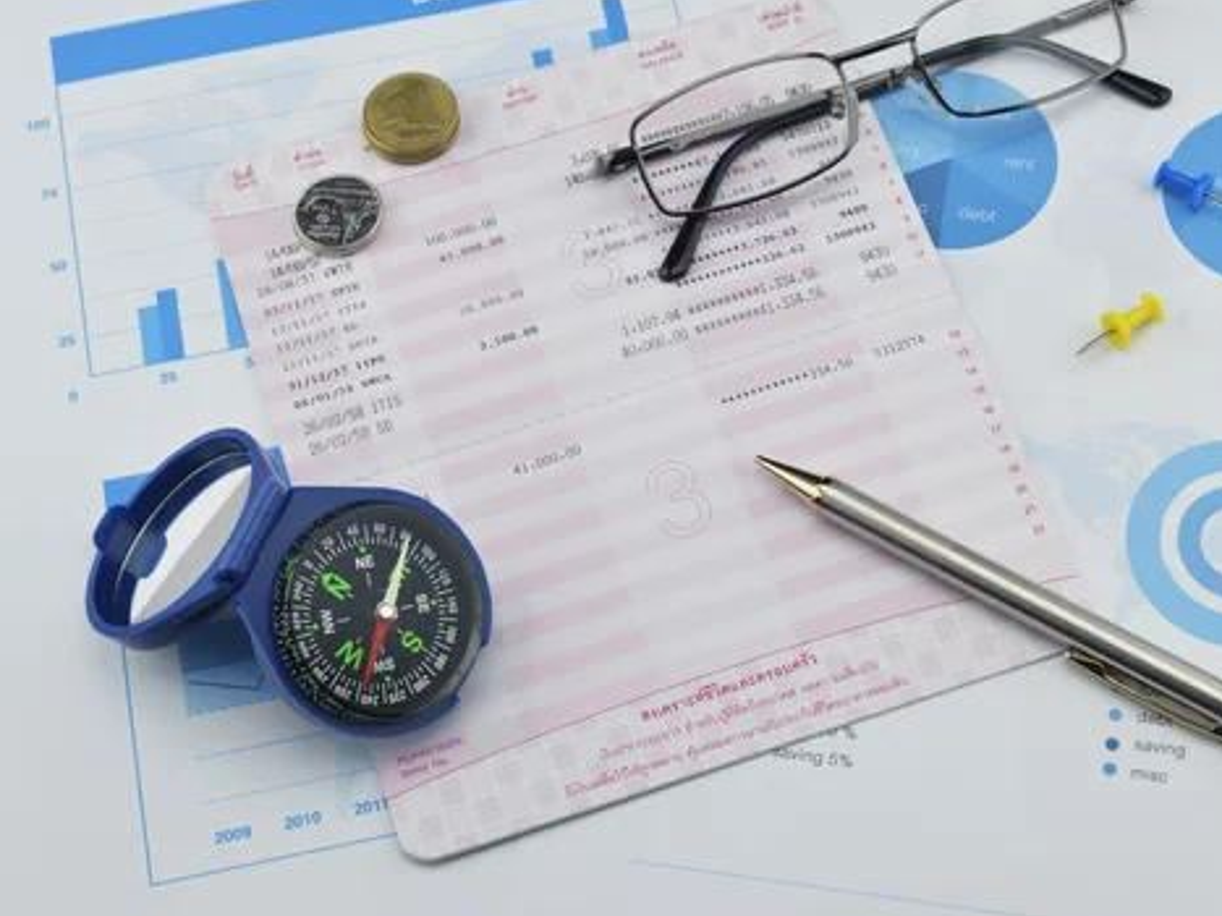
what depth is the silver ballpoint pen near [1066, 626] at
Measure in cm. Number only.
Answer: 50.7
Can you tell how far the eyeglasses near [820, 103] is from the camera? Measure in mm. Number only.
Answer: 552
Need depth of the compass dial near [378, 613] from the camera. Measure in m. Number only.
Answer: 0.494
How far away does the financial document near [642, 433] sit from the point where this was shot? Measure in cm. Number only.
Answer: 52.5
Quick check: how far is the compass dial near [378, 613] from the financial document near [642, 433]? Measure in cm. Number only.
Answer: 7.1
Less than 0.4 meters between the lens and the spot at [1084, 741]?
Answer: No.
